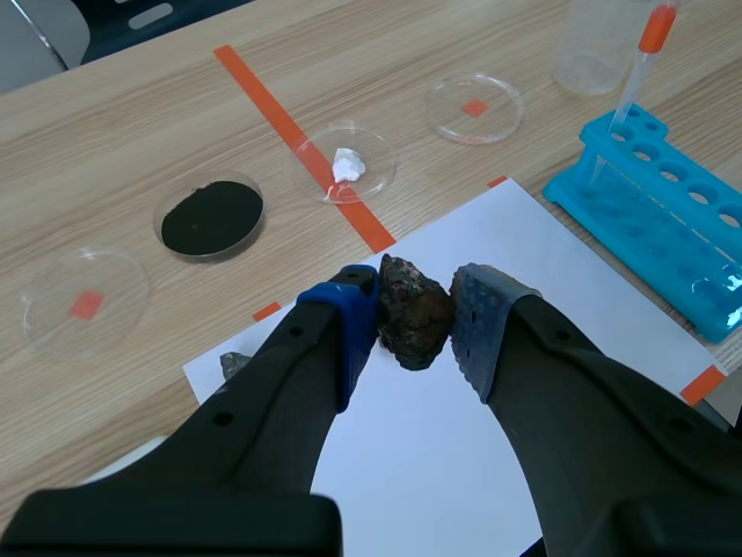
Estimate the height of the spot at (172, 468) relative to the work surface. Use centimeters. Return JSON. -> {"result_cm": 21.9}
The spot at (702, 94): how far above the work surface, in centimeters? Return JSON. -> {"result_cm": 0.0}
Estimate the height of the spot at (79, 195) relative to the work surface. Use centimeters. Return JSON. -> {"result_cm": 0.0}
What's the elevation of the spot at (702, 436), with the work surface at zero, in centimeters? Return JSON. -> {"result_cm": 21.6}
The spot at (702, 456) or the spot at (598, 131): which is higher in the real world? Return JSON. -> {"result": "spot at (702, 456)"}
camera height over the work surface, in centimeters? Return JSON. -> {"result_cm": 28.9}
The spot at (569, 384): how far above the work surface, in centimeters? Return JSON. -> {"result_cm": 20.3}
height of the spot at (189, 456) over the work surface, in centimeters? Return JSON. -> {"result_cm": 21.8}
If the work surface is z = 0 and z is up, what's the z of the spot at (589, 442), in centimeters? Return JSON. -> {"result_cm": 20.2}
